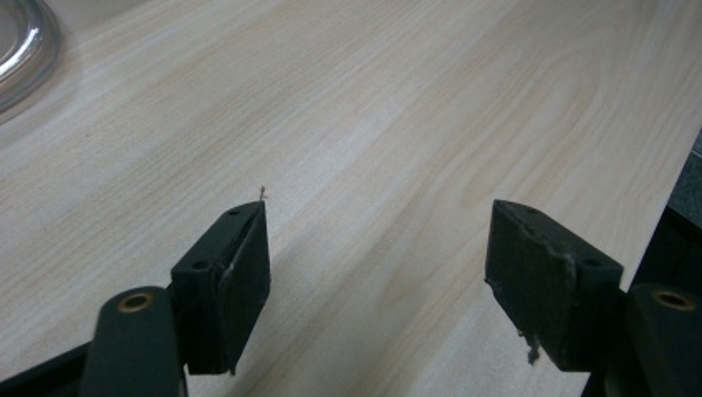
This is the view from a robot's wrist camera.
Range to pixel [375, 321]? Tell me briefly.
The z-distance from the camera to pixel [375, 321] is 11.6 cm.
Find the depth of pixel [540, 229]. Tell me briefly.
The distance between the lens and pixel [540, 229] is 7.3 cm.
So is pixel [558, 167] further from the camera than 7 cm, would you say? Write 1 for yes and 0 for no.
1
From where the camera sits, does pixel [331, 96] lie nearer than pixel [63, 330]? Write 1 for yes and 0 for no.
0
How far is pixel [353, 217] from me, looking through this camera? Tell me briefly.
Pixel [353, 217] has a depth from the camera of 13.0 cm.
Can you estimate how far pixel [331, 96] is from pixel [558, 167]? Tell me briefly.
distance from pixel [558, 167] to pixel [331, 96] is roughly 10.1 cm
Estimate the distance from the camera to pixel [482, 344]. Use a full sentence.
Relative to the camera, pixel [482, 344] sits at a depth of 11.8 cm.
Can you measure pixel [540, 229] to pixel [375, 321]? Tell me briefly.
The 3D distance between pixel [540, 229] and pixel [375, 321] comes to 6.3 cm.
